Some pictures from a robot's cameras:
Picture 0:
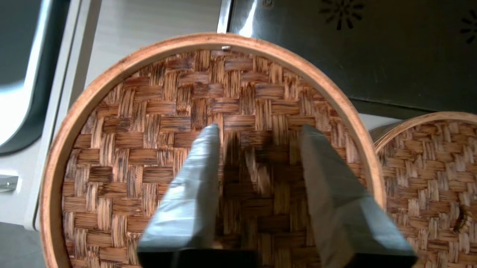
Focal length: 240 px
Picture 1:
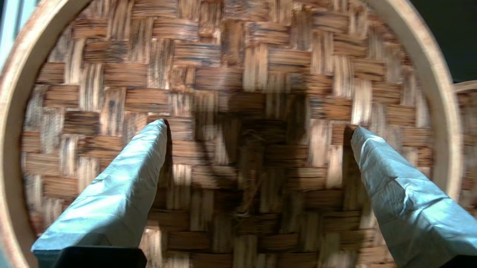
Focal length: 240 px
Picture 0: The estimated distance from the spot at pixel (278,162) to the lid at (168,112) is 9.4 cm.
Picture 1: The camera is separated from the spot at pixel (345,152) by 13.3 cm.
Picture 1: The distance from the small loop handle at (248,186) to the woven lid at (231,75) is 6.0 cm.
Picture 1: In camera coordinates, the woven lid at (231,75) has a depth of 12.7 cm.
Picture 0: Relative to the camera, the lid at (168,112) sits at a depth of 18.9 cm.
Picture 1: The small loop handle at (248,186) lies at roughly 12.9 cm from the camera.
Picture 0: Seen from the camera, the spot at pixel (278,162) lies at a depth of 18.0 cm.
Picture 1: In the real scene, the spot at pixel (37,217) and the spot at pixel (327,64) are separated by 18.2 cm, point to point.
